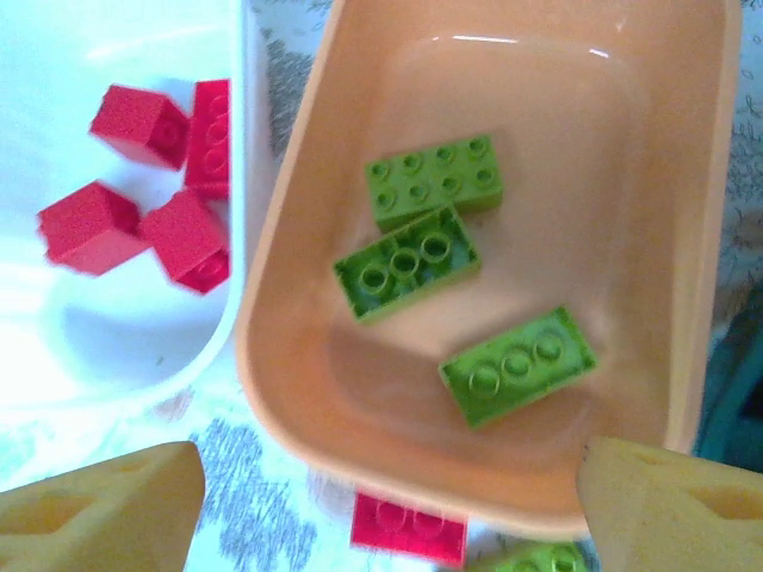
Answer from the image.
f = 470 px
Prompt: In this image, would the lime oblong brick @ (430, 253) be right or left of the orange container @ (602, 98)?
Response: Left.

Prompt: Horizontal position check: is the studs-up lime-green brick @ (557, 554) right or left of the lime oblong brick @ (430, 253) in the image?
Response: Right.

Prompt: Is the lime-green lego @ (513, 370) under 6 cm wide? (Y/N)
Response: Y.

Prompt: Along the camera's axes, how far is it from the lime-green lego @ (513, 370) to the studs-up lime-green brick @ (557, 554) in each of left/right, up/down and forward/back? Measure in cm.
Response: Right 1.1 cm, down 6.9 cm, back 2.6 cm.

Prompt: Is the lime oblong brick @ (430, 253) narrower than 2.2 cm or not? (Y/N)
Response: N.

